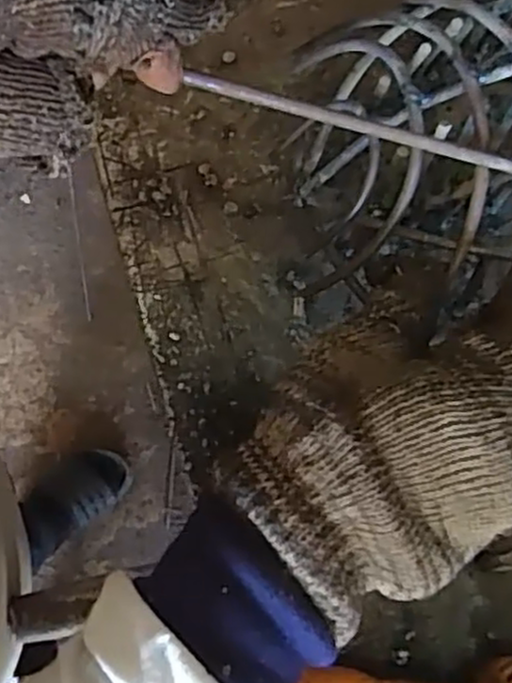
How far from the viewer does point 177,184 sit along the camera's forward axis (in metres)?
0.412

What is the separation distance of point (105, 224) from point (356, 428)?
4.014 feet

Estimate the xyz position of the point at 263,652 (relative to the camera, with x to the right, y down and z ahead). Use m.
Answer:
(0.002, 0.099, 0.243)

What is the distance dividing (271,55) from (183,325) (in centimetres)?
18.5

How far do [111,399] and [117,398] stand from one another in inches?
0.40

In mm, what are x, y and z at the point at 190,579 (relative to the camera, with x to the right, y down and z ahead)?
(-22, 79, 251)

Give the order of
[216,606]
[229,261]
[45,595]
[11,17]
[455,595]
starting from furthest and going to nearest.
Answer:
[229,261] → [455,595] → [45,595] → [216,606] → [11,17]

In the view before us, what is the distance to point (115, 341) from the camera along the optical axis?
4.341 ft

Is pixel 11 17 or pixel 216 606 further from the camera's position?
pixel 216 606

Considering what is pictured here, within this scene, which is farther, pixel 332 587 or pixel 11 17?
pixel 332 587

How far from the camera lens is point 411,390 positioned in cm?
25.7

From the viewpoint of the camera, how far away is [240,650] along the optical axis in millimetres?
238

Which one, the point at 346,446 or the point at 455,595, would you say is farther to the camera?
the point at 455,595

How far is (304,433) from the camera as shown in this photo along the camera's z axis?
10.31 inches

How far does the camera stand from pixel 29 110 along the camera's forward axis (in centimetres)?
20.5

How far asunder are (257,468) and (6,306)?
115.5cm

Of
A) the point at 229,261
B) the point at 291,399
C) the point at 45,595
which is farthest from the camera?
the point at 229,261

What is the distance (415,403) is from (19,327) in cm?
116.2

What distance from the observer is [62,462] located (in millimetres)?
1236

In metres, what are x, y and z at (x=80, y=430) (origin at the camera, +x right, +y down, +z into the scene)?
(-0.301, 0.151, 1.263)

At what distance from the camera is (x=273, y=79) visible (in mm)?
437

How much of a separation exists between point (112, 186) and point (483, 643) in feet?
0.983

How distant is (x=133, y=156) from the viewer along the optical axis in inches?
16.30
